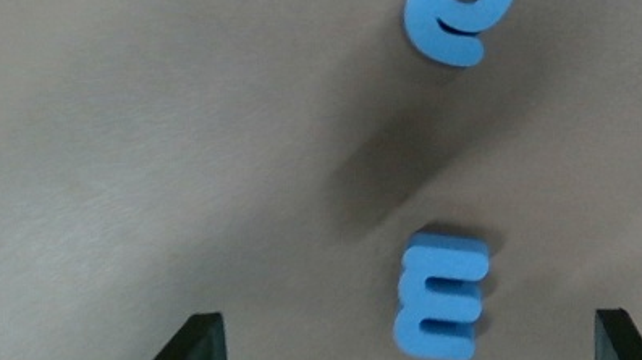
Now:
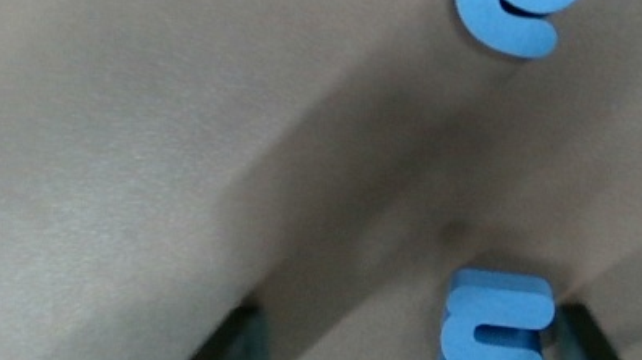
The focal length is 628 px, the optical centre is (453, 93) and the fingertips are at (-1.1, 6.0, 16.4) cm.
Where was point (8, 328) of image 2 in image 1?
[54, 282]
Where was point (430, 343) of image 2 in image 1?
[392, 292]
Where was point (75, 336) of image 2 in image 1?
[105, 289]
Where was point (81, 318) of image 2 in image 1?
[110, 275]
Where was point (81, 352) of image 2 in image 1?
[111, 302]
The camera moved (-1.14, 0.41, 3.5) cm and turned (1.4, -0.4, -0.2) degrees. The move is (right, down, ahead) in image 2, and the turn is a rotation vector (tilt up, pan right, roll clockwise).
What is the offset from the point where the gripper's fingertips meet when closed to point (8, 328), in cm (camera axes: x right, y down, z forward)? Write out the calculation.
In image 1: (54, 282)
Lens distortion: small
Without the rotation = (54, 282) rotated by (-1.4, 0.4, 0.2) degrees = (56, 297)
Disparity in x = 56 - 8 = 48 px
Pixels from centre = 56 - 453 = -397 px
Depth = (focal length * move right - pixels from centre * move ahead) / disparity = (628 * (-1.14) - (-397) * 3.5) / 48 = (-715.92 - (-1389.5)) / 48 = 673.58 / 48 = 14.0 cm
Right of the camera = (x - centre x) * depth / focal length = (8 - 453) * 14.0 / 628 = -9.9 cm
Down from the camera = (y - centre y) * depth / focal length = (328 - 93) * 14.0 / 628 = 5.2 cm
From the fingertips = (right, down, depth) - fingertips = (-9.9, 5.2, 14.0) - (-1.1, 6.0, 16.4) = (-8.8, -0.8, -2.4) cm
Between the fingers? no
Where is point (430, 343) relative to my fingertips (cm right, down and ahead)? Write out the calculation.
In image 1: (392, 292)
Lens distortion: small
Without the rotation = (392, 292) rotated by (-1.4, 0.4, 0.2) degrees = (395, 309)
Disparity in x = 395 - 430 = -35 px
Pixels from centre = 395 - 453 = -58 px
Depth = (focal length * move right - pixels from centre * move ahead) / disparity = (628 * (-1.14) - (-58) * 3.5) / (-35) = (-715.92 - (-203)) / (-35) = -512.92 / (-35) = 14.7 cm
Right of the camera = (x - centre x) * depth / focal length = (430 - 453) * 14.7 / 628 = -0.5 cm
Down from the camera = (y - centre y) * depth / focal length = (343 - 93) * 14.7 / 628 = 5.9 cm
From the fingertips = (right, down, depth) - fingertips = (-0.5, 5.9, 14.7) - (-1.1, 6.0, 16.4) = (0.6, -0.1, -1.7) cm
Between the fingers? yes
